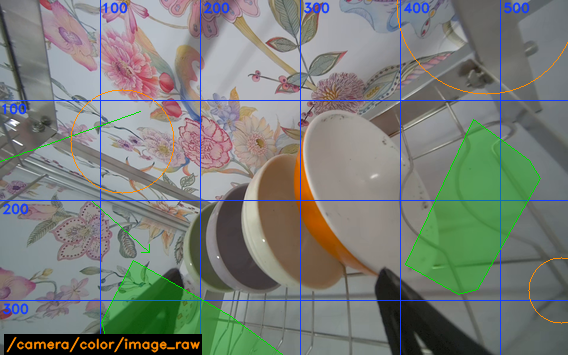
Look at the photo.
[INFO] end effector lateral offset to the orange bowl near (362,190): right 72 mm
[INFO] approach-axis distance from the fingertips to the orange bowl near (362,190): 75 mm
